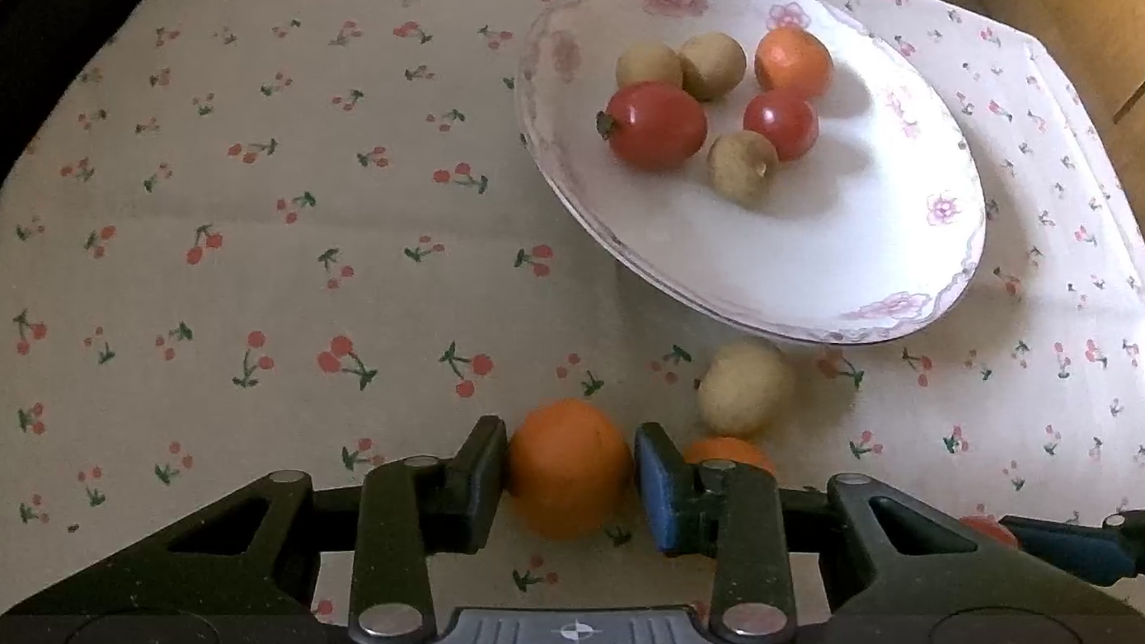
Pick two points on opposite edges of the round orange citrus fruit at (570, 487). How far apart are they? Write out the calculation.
Actual span ≈ 3.5 cm
Endpoints: (570, 398), (570, 539)
Apparent span = 539 - 398 = 141 px
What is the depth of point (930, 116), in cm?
22.9
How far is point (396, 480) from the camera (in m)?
0.097
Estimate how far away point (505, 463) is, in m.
0.143
